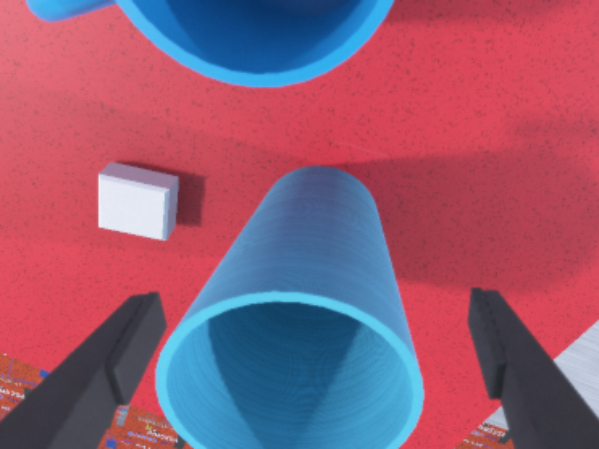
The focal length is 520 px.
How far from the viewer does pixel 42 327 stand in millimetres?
293

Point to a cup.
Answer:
(297,357)

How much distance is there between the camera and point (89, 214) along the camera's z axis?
0.255 m

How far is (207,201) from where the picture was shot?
9.62 inches

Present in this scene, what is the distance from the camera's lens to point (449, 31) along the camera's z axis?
0.195m

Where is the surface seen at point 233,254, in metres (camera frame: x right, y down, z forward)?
(-0.020, 0.009, 0.168)

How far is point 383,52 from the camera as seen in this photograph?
203 millimetres

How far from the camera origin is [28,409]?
0.284 feet

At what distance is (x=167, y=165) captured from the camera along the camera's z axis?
0.781 ft

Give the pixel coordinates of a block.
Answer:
(138, 201)

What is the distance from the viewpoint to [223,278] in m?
0.150

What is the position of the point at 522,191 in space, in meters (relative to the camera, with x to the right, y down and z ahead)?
(0.100, -0.015, 0.223)
